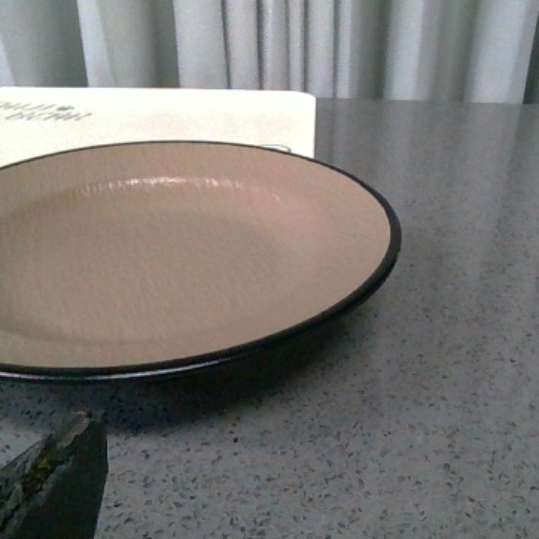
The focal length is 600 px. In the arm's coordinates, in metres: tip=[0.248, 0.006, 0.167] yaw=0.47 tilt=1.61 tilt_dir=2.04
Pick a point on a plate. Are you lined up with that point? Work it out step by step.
Plate: pixel (130, 252)
Where the gripper would land if lowered vertically: below the image
Gap right in the image: about -0.090 m
Gap up in the image: about 0.200 m
Image right, in the arm's axes = (cos(yaw), sin(yaw)) = (cos(0.47), sin(0.47)) = (0.892, 0.453)
Image up, in the arm's axes = (-sin(yaw), cos(yaw)) = (-0.453, 0.892)
Move = gap right * image right + gap up * image up = -0.090 * (0.892, 0.453) + 0.200 * (-0.453, 0.892) = (-0.171, 0.138) m
Goal = tip + move = (0.248, 0.006) + (-0.171, 0.138) = (0.077, 0.144) m
Distance to move = sqrt((-0.171)^2 + 0.138^2) = 0.220 m
Lined up (within 0.02 m)? 0.220 >= 0.02, so no
